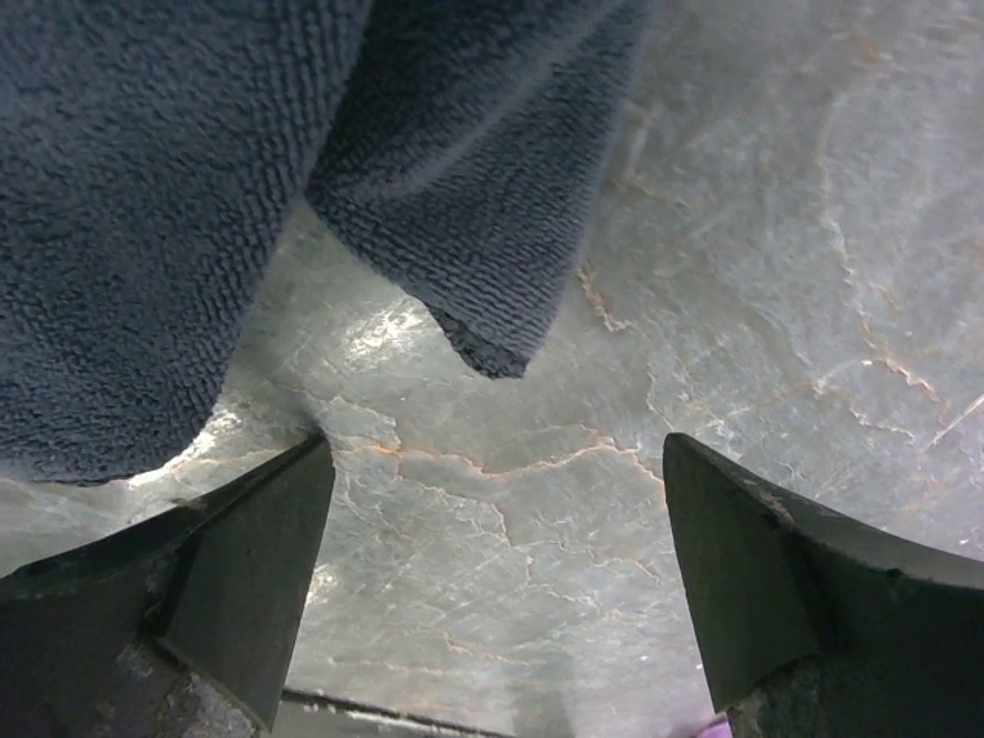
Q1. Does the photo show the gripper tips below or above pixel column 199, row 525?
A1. Above

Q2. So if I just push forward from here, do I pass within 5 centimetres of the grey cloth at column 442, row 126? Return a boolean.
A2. False

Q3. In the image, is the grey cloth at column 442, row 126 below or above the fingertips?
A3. Above

